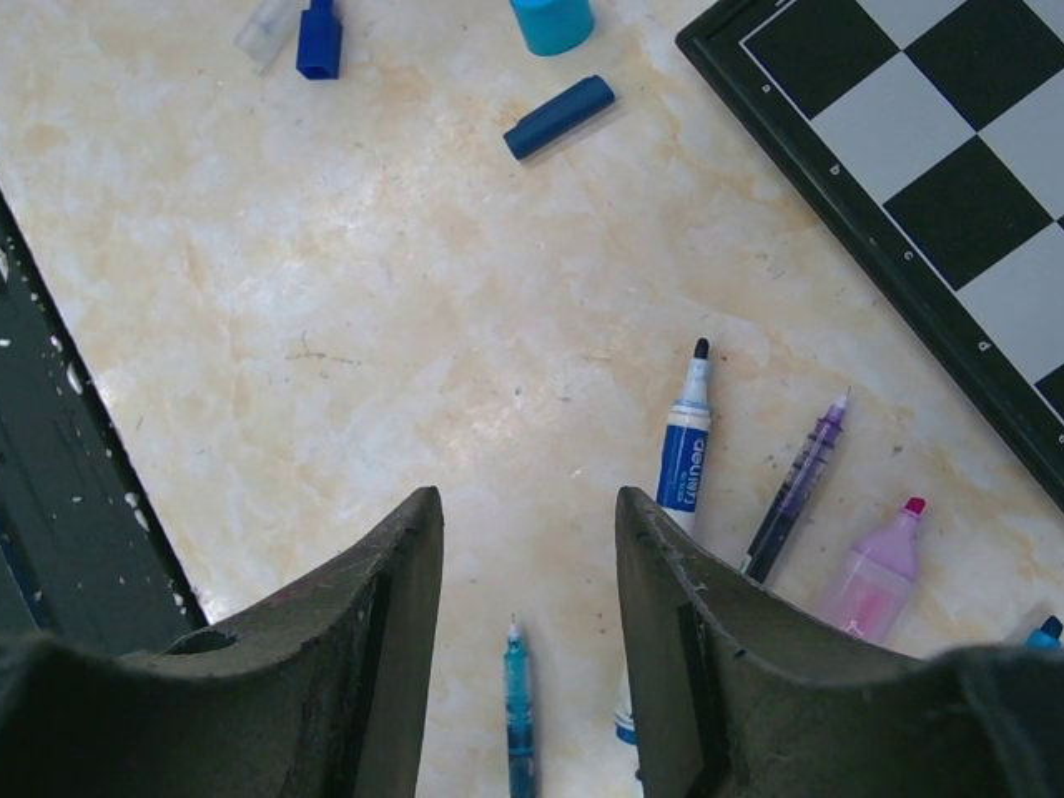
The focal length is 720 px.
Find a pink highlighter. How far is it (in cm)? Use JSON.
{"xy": [876, 571], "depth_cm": 22.8}
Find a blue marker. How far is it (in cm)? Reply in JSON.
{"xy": [689, 441], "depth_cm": 24.0}
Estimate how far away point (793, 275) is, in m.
0.250
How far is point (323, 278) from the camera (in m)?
0.284
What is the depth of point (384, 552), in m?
0.104
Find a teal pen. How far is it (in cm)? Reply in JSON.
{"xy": [517, 697], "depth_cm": 25.4}
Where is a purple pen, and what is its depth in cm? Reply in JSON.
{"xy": [797, 482], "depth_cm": 24.0}
